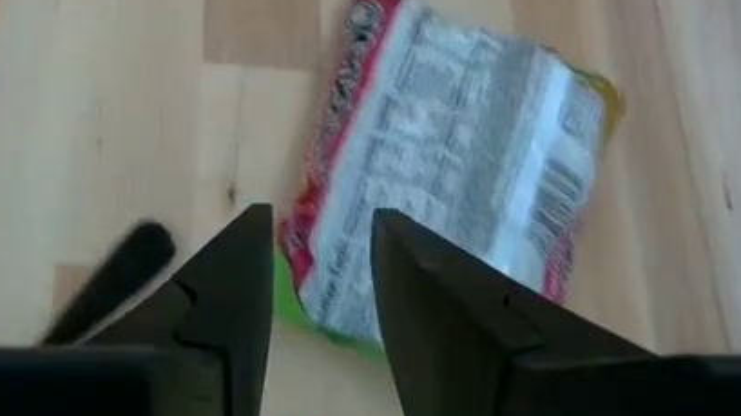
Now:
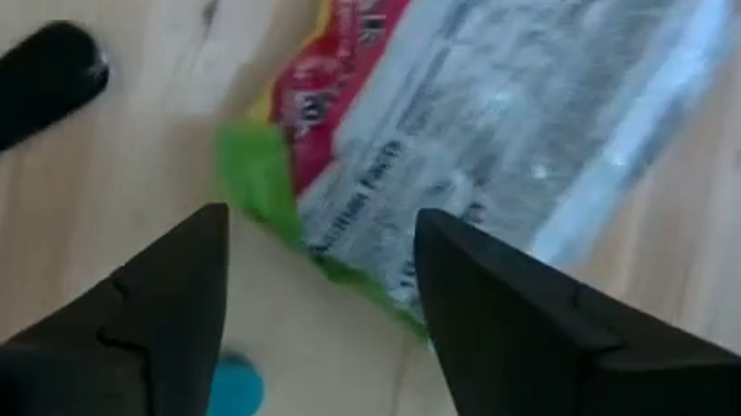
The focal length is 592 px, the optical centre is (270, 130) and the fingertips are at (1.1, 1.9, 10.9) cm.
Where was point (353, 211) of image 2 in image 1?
[332, 292]
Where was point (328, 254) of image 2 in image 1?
[325, 325]
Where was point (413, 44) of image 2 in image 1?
[345, 180]
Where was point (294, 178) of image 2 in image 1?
[294, 281]
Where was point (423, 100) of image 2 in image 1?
[355, 211]
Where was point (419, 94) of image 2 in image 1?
[352, 209]
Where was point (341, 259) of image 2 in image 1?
[335, 327]
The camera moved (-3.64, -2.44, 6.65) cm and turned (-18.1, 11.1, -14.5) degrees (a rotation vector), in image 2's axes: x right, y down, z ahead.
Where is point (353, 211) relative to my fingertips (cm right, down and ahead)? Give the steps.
In image 1: (332, 292)
Lens distortion: small
Without the rotation = (332, 292) rotated by (18.1, -11.1, 14.5) degrees = (199, 98)
Parallax in x = 199 - 353 = -154 px
Pixels from centre = 199 - 270 = -71 px
Depth = (focal length * move right - pixels from centre * move ahead) / parallax = (592 * (-3.64) - (-71) * 6.65) / (-154) = (-2154.88 - (-472.15)) / (-154) = -1682.73 / (-154) = 10.9 cm
Right of the camera = (x - centre x) * depth / focal length = (353 - 270) * 10.9 / 592 = 1.5 cm
Down from the camera = (y - centre y) * depth / focal length = (211 - 130) * 10.9 / 592 = 1.5 cm
From the fingertips = (right, down, depth) - fingertips = (1.5, 1.5, 10.9) - (1.1, 1.9, 10.9) = (0.4, -0.4, 0.0) cm
Is that point where the fingertips would close? yes
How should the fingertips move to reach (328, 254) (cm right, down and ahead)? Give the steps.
In image 1: (325, 325)
Lens distortion: small
Without the rotation = (325, 325) rotated by (18.1, -11.1, 14.5) degrees = (185, 126)
Parallax in x = 185 - 328 = -143 px
Pixels from centre = 185 - 270 = -85 px
Depth = (focal length * move right - pixels from centre * move ahead) / parallax = (592 * (-3.64) - (-85) * 6.65) / (-143) = (-2154.88 - (-565.25)) / (-143) = -1589.63 / (-143) = 11.1 cm
Right of the camera = (x - centre x) * depth / focal length = (328 - 270) * 11.1 / 592 = 1.1 cm
Down from the camera = (y - centre y) * depth / focal length = (254 - 130) * 11.1 / 592 = 2.3 cm
From the fingertips = (right, down, depth) - fingertips = (1.1, 2.3, 11.1) - (1.1, 1.9, 10.9) = (0.0, 0.4, 0.2) cm
Is that point where the fingertips would close? yes
